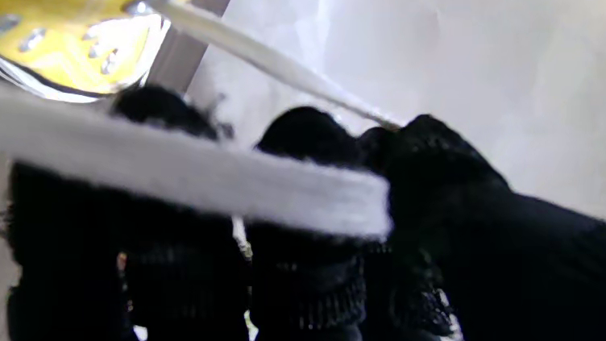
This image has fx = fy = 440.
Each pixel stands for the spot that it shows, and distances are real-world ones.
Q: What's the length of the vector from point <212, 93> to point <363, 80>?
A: About 17.0 cm
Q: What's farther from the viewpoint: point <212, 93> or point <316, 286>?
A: Point <212, 93>
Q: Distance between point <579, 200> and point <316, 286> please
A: About 54.9 cm
